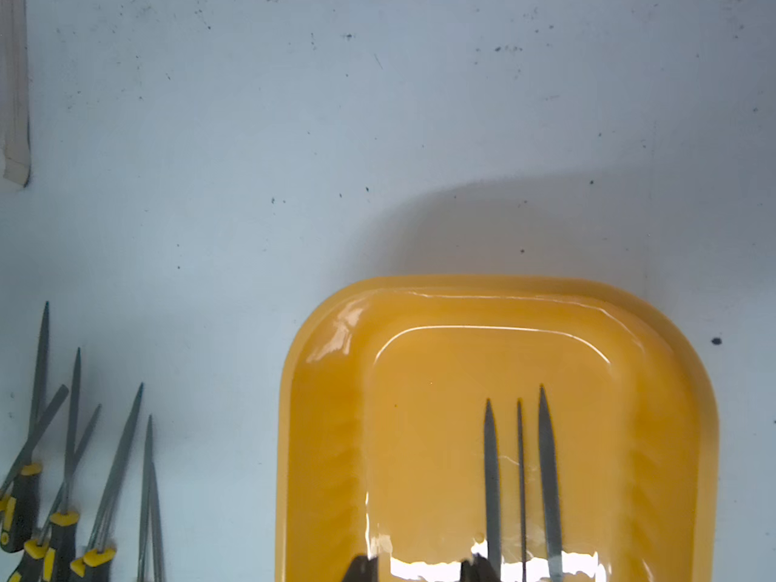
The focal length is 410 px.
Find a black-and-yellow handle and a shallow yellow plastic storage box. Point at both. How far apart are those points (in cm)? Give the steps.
Black-and-yellow handle: at (21, 511), depth ≈ 29.8 cm
Shallow yellow plastic storage box: at (401, 357), depth ≈ 22.9 cm
Gap in the image plane ≈ 29.9 cm
Depth gap = 29.8 − 22.9 = 6.9 cm
Distance = √(gap in the image plane² + depth gap²) = √(29.9² + 6.9²) = 30.7 cm
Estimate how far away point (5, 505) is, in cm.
30.3
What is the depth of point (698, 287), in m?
0.193
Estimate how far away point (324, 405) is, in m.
0.205
